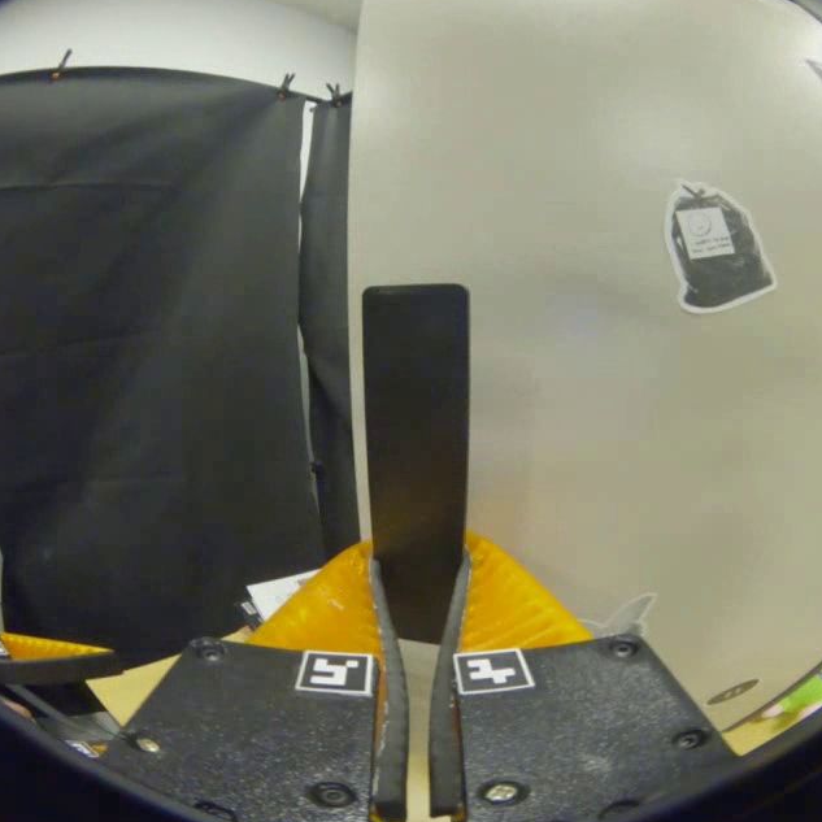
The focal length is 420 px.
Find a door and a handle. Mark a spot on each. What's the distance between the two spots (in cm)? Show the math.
Door: pixel (657, 355), depth ≈ 11.6 cm
Handle: pixel (417, 446), depth ≈ 11.0 cm
Difference across the image ≈ 8.2 cm
Depth difference = 11.6 - 11.0 = 0.6 cm
Distance = √(difference across the image² + depth difference²) = √(8.2² + 0.6²) = 8.2 cm
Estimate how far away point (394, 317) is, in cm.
10.7
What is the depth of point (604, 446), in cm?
12.6
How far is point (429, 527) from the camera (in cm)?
11.1
